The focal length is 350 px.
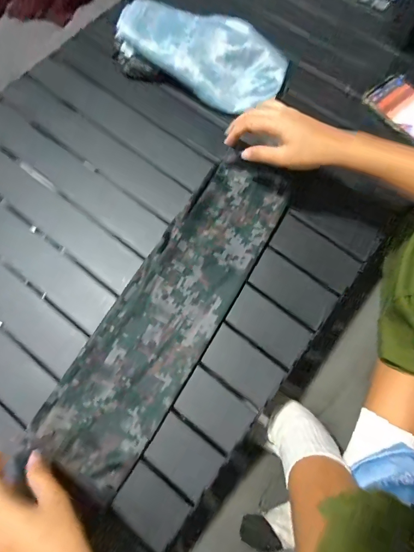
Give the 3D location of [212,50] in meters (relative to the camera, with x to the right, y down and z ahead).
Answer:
(0.008, -0.343, 0.535)

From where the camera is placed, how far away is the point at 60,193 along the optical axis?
495 millimetres

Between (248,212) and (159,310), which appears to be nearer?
(159,310)

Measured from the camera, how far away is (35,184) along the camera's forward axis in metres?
0.499

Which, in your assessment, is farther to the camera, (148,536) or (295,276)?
(295,276)

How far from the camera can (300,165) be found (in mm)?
401

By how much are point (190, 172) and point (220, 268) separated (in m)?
0.156

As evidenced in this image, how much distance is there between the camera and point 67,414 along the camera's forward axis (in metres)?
0.394

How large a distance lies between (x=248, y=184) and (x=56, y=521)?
1.367 feet

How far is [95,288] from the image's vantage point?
450 millimetres

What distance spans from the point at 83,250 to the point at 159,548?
0.348 m

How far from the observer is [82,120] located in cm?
54.7

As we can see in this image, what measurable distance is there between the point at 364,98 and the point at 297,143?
22.9 centimetres

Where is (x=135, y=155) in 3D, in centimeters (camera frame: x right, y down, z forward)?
(-10.5, -17.8, 52.1)

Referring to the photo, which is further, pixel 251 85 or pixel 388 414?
pixel 251 85

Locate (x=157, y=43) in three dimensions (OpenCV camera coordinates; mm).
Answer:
(-73, -345, 523)

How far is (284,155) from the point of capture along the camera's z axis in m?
0.402

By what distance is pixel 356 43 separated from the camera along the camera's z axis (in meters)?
0.613

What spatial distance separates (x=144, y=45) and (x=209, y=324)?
0.425 meters

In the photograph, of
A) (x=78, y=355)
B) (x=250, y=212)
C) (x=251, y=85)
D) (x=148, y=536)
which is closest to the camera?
(x=148, y=536)

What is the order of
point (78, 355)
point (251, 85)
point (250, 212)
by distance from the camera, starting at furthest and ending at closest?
point (251, 85) > point (250, 212) > point (78, 355)

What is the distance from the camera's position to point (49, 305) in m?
0.443

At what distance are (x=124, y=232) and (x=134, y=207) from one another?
3.8 centimetres
